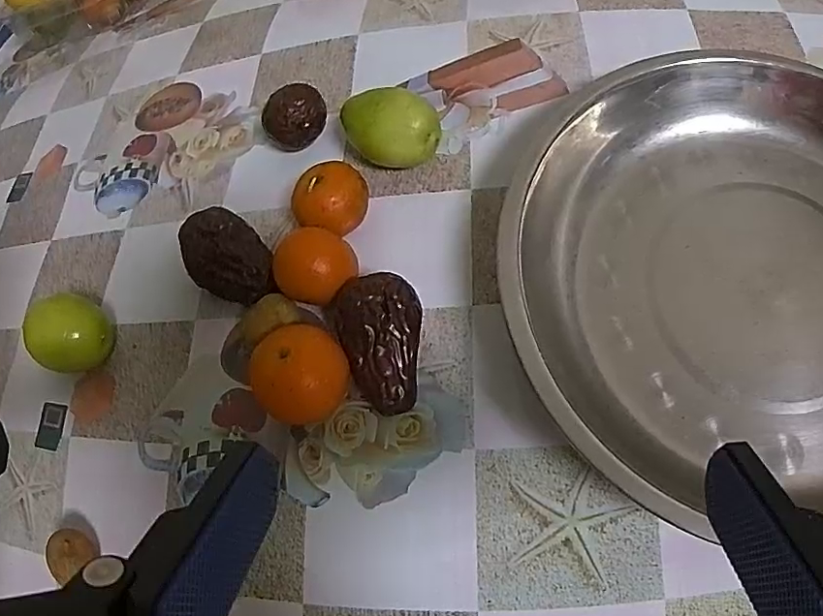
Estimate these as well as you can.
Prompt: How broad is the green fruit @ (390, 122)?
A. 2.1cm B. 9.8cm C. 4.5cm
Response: C

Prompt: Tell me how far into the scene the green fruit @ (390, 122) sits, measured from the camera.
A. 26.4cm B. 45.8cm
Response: A

